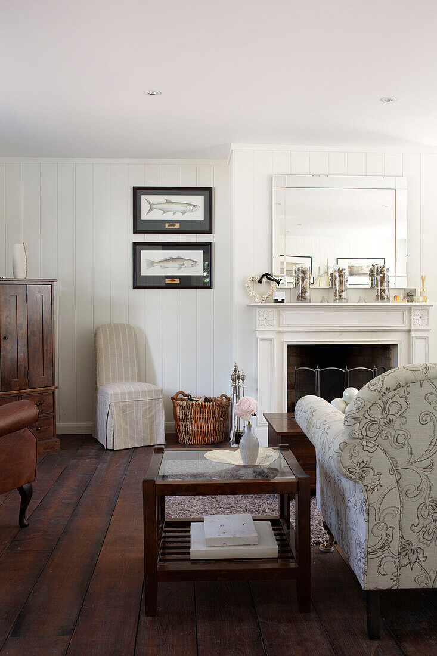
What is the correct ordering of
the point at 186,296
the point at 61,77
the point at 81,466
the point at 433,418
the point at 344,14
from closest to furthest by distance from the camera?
the point at 433,418 < the point at 344,14 < the point at 61,77 < the point at 81,466 < the point at 186,296

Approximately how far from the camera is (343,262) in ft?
14.4

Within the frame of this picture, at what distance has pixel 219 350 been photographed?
4840 mm

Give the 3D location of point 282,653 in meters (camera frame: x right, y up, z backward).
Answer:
(0.21, -1.06, -1.67)

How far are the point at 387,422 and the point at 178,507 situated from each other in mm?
1591

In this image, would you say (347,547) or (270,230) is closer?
(347,547)

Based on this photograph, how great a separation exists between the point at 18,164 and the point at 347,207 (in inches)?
117

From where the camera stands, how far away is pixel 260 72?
298cm

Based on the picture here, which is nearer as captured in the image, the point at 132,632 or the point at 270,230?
the point at 132,632

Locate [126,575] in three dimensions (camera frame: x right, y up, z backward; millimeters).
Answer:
(-394, -1056, -2189)

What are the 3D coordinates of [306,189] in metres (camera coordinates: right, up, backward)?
(0.75, 1.18, -4.38)

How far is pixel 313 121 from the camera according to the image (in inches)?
149

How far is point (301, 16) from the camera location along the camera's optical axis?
2406 mm

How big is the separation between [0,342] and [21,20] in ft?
7.45

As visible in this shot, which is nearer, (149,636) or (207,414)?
(149,636)

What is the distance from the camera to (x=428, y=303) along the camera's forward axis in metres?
4.28

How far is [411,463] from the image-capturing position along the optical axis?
65.9 inches

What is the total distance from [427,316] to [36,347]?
3205 millimetres

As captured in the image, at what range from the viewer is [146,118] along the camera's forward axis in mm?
3721

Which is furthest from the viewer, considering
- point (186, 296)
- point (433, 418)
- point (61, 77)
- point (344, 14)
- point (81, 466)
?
point (186, 296)

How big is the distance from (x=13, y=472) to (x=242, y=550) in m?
1.28

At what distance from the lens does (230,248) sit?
184 inches

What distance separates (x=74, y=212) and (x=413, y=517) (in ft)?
13.0
